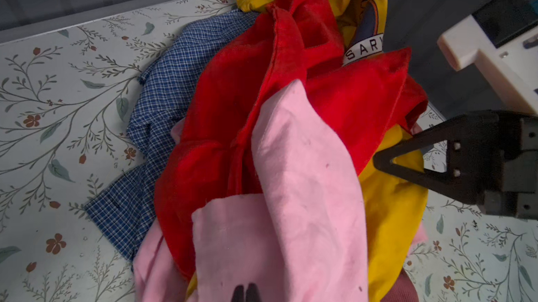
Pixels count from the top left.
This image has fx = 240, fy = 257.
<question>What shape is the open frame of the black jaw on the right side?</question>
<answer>Roughly triangular</answer>
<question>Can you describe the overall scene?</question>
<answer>A heap of colourful fabric, including red, pink, yellow and blue checked pieces, lies on a pale surface printed with flowers and leaves. A black jaw attached to robotic hardware reaches in from the right, and dark tips show at the bottom edge.</answer>
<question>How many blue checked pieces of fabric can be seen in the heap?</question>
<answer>There is one blue checked piece of fabric.</answer>
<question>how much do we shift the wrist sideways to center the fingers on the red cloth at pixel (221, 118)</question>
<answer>The lateral offset of the red cloth at pixel (221, 118) from the gripper fingertips is 2.0 centimeters left.</answer>
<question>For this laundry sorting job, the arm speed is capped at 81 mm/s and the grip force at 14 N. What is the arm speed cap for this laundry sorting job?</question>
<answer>The arm speed is capped at 81 mm/s.</answer>
